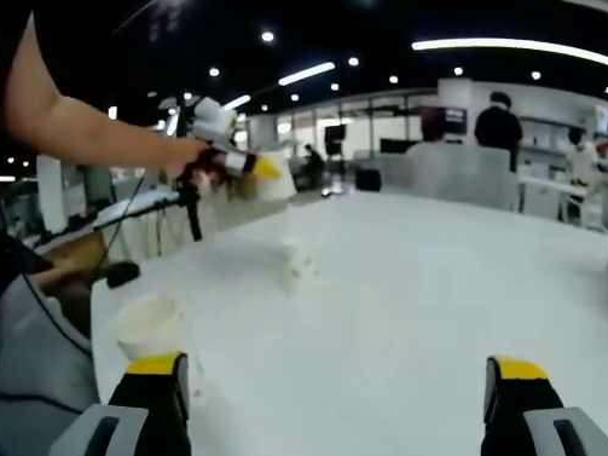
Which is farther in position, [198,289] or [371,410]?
[198,289]

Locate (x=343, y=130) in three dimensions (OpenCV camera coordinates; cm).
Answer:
(72.5, -189.0, 462.8)

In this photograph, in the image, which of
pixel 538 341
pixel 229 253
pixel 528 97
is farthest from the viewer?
pixel 528 97

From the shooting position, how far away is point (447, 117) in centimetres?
244.0

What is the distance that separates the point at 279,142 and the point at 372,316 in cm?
604.9

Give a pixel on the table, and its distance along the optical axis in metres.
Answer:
(418, 302), 0.336 metres

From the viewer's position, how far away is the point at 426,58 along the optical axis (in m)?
3.54

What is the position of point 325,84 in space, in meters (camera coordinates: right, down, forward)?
(0.424, -3.437, 5.406)

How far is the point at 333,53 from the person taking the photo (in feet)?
12.18

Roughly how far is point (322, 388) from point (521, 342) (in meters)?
0.25

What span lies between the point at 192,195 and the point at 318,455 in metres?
0.81

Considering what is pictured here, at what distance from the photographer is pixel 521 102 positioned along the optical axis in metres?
2.94

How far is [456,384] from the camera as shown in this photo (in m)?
0.19

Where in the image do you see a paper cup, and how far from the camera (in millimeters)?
[148,324], 210 millimeters

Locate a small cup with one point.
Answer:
[296, 263]

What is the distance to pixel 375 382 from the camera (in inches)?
8.44

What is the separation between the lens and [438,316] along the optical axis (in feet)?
0.98

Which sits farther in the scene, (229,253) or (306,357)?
(229,253)

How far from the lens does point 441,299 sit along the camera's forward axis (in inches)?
13.13

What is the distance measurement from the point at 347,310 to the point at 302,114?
6.02 meters
